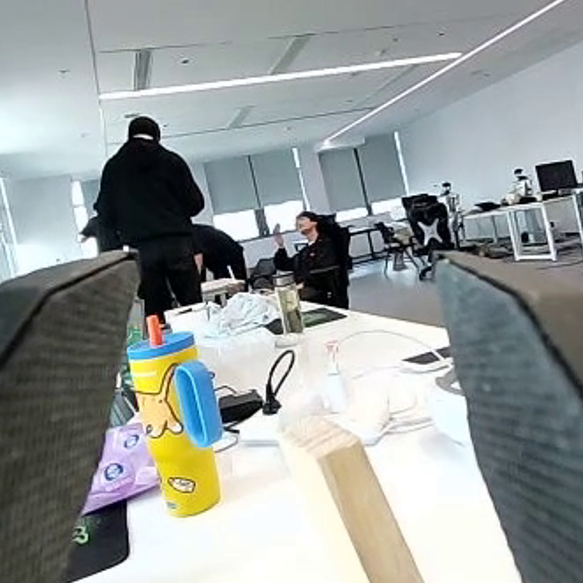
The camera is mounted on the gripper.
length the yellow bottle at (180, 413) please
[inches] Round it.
Approximately 8 inches
